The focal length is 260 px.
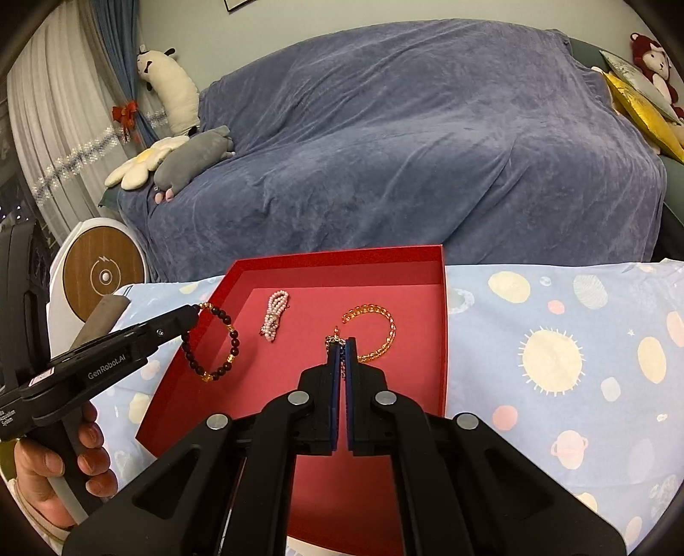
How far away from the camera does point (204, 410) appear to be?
214 millimetres

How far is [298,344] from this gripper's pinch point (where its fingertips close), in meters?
0.13

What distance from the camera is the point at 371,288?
0.28 m

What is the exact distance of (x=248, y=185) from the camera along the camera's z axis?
0.76 metres

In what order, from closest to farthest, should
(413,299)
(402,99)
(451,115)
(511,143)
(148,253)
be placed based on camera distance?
(413,299) < (511,143) < (451,115) < (402,99) < (148,253)

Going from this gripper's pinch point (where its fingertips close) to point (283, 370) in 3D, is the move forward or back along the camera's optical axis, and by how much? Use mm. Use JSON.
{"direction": "forward", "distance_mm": 105}

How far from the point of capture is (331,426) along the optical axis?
7.1 cm

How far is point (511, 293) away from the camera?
226 mm

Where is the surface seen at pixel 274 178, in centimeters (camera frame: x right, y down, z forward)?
(-20.2, -29.4, 72.9)

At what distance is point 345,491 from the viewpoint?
14.0cm

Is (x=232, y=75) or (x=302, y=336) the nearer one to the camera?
(x=302, y=336)

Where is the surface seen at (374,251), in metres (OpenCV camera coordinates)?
(0.031, -0.025, 0.248)

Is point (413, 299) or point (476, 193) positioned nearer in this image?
point (413, 299)

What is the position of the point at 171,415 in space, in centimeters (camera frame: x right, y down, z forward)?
(-16.9, 13.6, 19.3)

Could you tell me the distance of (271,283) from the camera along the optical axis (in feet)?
1.04

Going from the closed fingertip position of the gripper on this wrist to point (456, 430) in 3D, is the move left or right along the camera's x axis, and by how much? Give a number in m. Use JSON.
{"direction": "right", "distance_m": 0.032}

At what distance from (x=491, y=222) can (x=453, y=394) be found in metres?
0.56

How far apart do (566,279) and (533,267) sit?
0.04 m

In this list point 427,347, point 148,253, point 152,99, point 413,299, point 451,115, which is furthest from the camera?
point 152,99

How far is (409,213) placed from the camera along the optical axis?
2.116 feet

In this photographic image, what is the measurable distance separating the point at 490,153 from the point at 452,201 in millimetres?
169

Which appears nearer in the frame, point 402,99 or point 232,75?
point 402,99

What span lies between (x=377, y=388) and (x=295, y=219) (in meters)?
0.71

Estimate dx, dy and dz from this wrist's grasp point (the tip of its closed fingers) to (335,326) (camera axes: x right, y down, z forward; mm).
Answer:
(-7, 11, 123)

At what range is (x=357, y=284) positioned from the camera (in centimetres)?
28.2

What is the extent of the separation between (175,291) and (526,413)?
49.6 centimetres

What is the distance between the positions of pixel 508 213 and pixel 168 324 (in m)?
0.71
